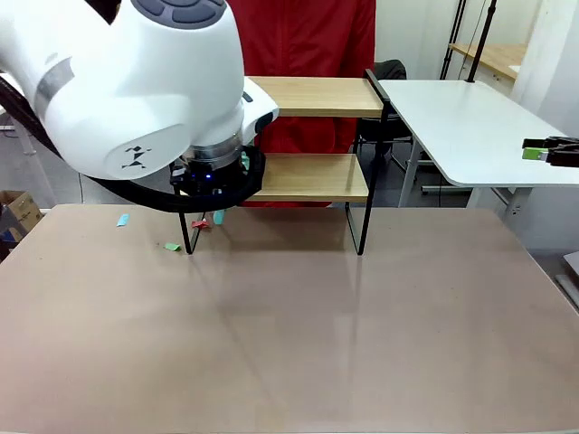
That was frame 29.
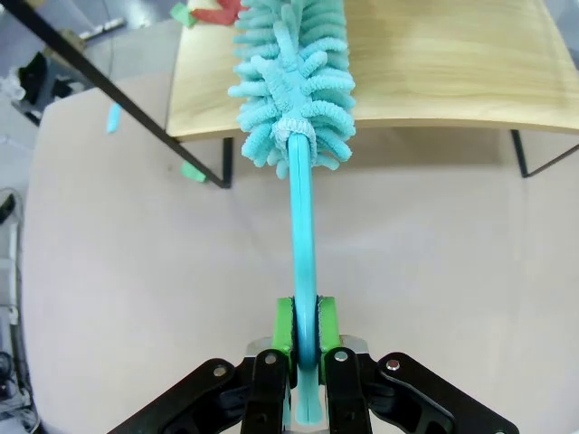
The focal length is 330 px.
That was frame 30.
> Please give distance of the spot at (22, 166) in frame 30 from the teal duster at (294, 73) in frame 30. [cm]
222.5
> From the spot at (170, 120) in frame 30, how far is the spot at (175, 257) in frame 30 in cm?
20.3
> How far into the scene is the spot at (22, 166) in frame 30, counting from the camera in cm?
153.6
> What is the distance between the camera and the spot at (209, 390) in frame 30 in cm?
9.1
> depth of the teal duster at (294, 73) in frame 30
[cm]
15.5
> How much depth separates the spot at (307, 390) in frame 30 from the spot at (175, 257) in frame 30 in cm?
27.2
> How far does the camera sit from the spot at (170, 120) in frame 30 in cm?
25.1
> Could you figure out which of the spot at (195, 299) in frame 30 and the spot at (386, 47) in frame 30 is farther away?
spot at (195, 299) in frame 30
